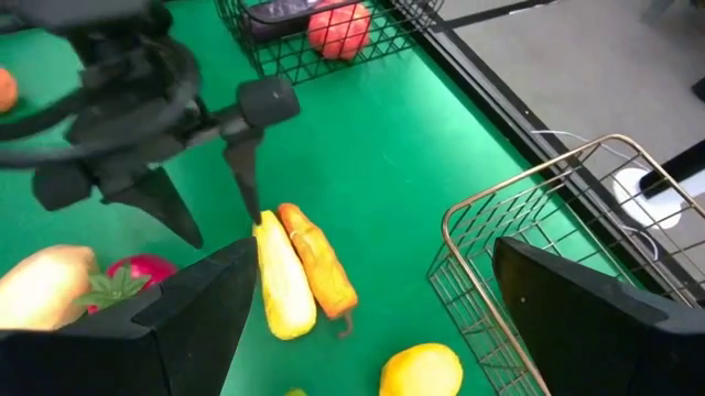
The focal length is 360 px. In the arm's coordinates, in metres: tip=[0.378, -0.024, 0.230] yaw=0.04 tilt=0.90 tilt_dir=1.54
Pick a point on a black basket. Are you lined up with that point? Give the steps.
Black basket: at (360, 29)
Where the gripper would land if it went straight down: (337, 354)
Gap right in the image ≈ 0.015 m
Gap up in the image ≈ 0.370 m
Image right, in the arm's axes = (cos(yaw), sin(yaw)) = (cos(0.04), sin(0.04)) = (0.999, 0.040)
Image up, in the arm's axes = (-sin(yaw), cos(yaw)) = (-0.040, 0.999)
Move = gap right × image right + gap up × image up = 0.015 × (0.999, 0.040) + 0.370 × (-0.040, 0.999) = (0.000, 0.370) m
Goal = tip + move = (0.378, -0.024) + (0.000, 0.370) = (0.378, 0.346) m
Length of the move = √(0.000² + 0.370²) = 0.370 m
Lined up (within 0.02 m)? 0.370 ≥ 0.02, so no
